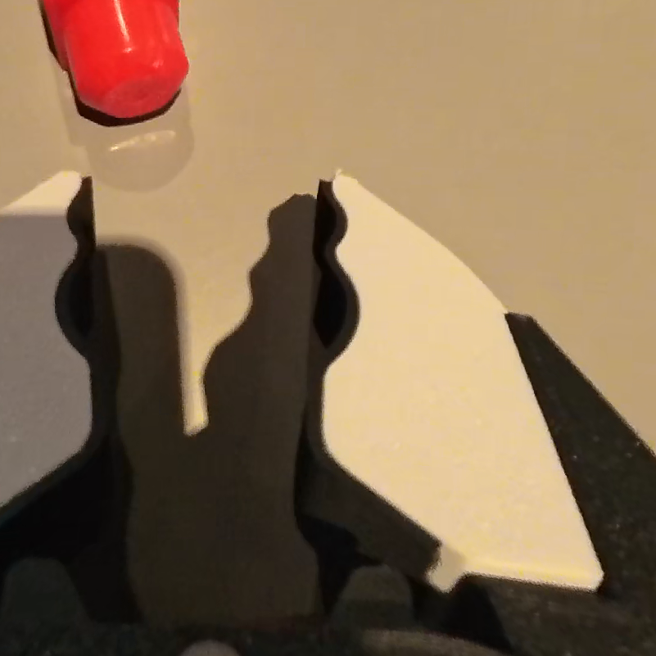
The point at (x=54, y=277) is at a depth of 3.5 inches.
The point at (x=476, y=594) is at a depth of 2.7 inches.
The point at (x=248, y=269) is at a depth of 6.2 inches.
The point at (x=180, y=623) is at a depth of 5.6 inches.
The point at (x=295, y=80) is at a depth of 6.6 inches.
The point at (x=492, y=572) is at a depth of 2.7 inches.
